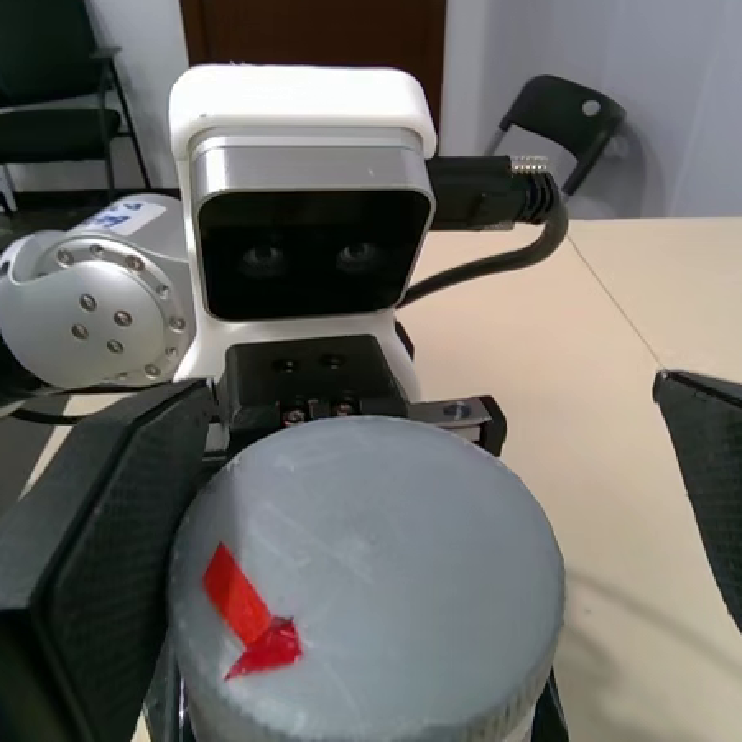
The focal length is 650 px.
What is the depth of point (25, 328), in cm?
20.8
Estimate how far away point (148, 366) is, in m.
0.22
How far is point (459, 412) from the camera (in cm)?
14.5
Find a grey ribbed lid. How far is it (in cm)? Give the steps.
Location: (405, 548)
Endpoints: (170, 579), (563, 579)
Span in pixels = 563 − 170 = 393 px
Real span ≈ 4.5 cm
Distance = focal length × real span ÷ span in pixels = 650 × 4.5 ÷ 393 = 7.4 cm
